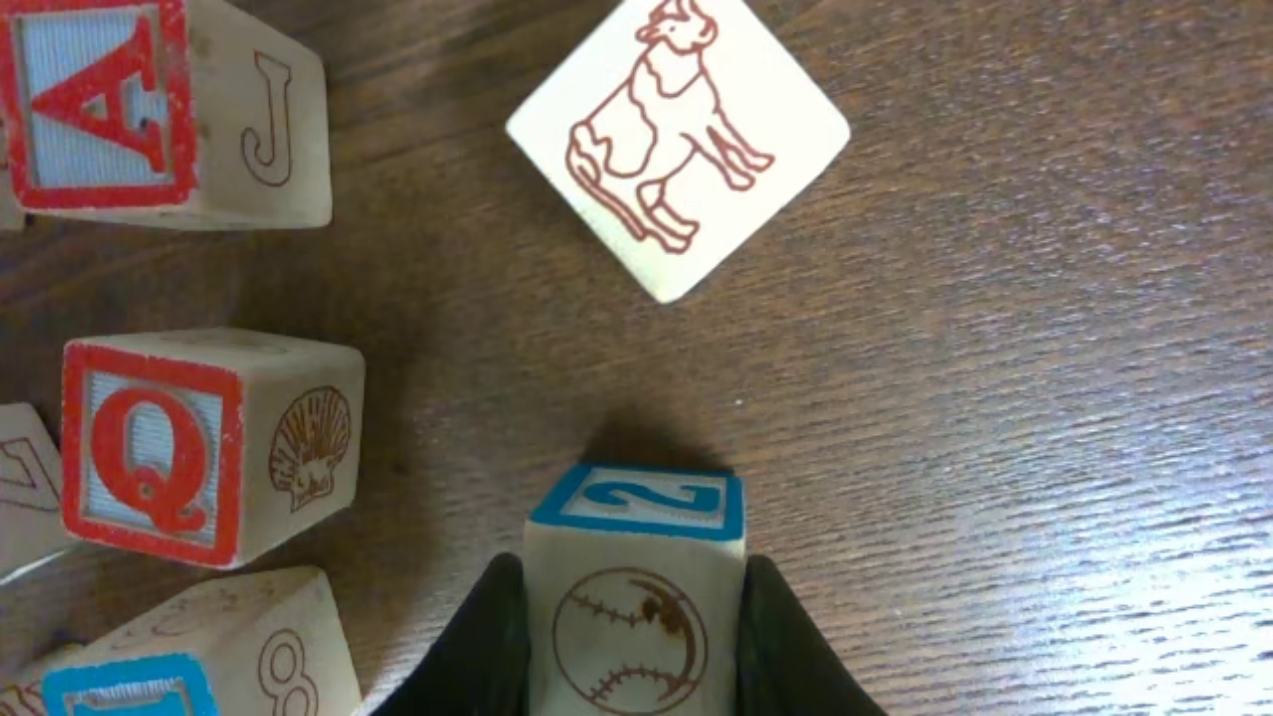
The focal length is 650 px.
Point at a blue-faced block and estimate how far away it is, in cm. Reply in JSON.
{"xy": [633, 549], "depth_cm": 8.0}
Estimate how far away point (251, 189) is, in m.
0.098
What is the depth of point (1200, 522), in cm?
10.0
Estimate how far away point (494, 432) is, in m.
0.117
